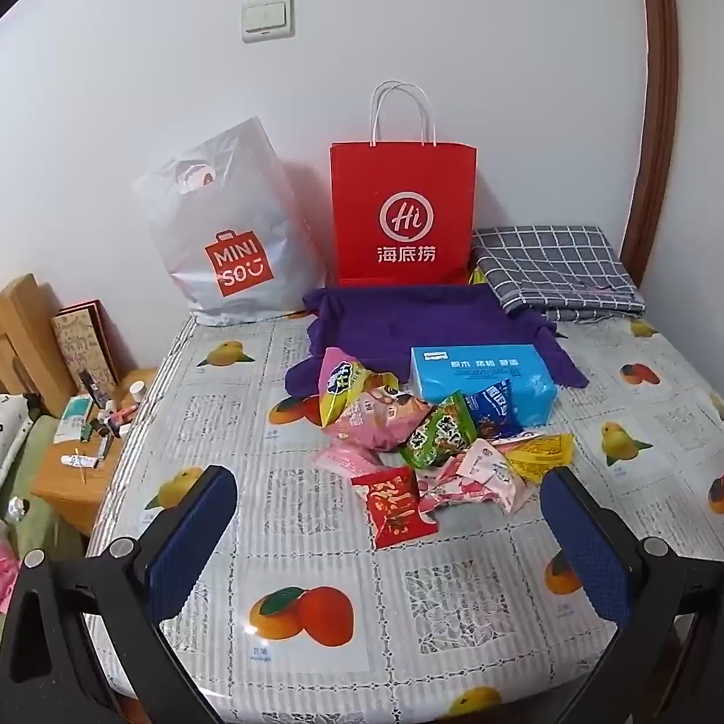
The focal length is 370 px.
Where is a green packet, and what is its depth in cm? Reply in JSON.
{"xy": [446, 430], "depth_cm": 34.4}
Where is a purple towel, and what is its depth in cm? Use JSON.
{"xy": [373, 324], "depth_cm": 56.4}
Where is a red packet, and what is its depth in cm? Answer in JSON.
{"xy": [390, 492], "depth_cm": 30.1}
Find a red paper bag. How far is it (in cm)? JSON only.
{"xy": [403, 200], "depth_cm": 52.0}
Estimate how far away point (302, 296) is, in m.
0.580
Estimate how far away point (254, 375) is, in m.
0.469
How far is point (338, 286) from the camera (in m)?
0.592
